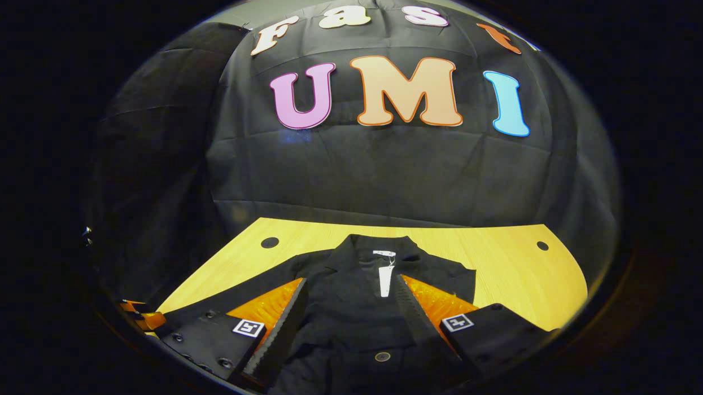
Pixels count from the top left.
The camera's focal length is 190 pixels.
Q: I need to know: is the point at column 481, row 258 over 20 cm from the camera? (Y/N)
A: Y
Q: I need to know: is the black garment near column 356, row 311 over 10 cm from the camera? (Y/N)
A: Y
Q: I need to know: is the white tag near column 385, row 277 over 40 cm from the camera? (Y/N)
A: N
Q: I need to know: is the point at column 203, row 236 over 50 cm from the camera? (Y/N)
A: Y
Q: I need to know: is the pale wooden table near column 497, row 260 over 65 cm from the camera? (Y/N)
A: N
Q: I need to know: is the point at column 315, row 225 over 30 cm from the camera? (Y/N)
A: Y
